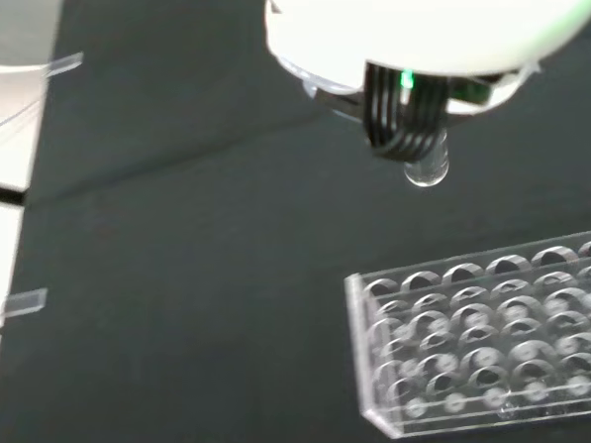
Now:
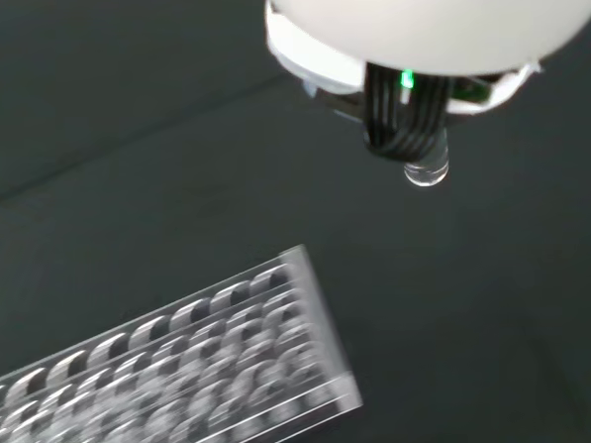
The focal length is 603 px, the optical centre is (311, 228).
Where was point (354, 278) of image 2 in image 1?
out of view
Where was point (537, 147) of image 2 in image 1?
out of view
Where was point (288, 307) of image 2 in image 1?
out of view
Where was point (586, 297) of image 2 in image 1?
out of view
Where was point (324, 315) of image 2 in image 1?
out of view
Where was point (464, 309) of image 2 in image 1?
out of view
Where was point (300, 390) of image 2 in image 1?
out of view
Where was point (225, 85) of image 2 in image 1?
out of view
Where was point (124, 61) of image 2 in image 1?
out of view
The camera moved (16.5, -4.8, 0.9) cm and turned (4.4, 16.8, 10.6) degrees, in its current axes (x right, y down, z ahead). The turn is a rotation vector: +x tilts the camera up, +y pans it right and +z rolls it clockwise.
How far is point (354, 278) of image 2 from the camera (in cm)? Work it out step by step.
In image 1: out of view, so can't triangulate
Estimated depth ~ 40.9 cm
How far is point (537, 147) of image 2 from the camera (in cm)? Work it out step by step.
In image 1: out of view, so can't triangulate
Estimated depth ~ 43.6 cm
